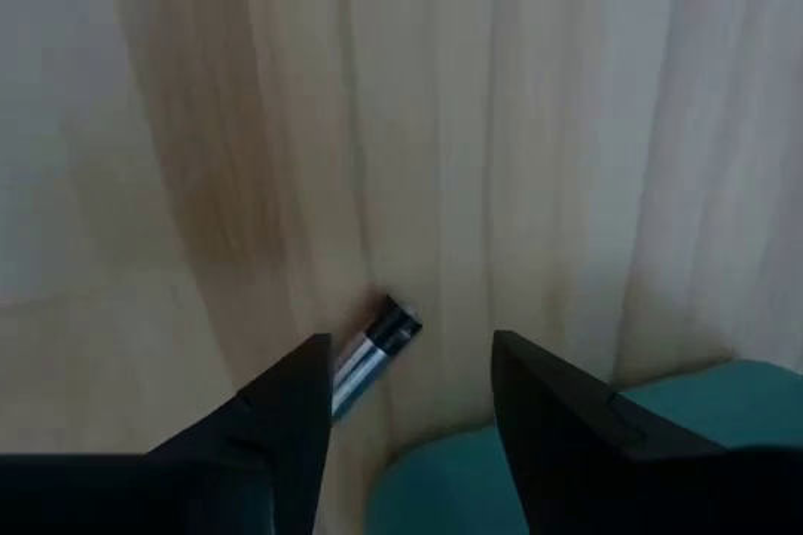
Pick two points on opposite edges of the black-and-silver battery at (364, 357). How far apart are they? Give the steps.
True size ~ 1.2 cm
Edges: (350, 345), (382, 372)
Size in pixels = sqrt((382 - 350)**2 + (372 - 345)**2) = 42 px
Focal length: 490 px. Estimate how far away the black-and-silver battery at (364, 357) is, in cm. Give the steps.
Distance = focal length * true size / size in pixels = 490 * 1.2 / 42 = 14.0 cm
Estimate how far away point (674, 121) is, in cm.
14.7
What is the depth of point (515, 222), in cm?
14.6
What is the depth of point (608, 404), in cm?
7.0
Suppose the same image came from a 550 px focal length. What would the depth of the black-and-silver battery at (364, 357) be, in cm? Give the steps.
Distance = focal length * true size / size in pixels = 550 * 1.2 / 42 = 15.7 cm
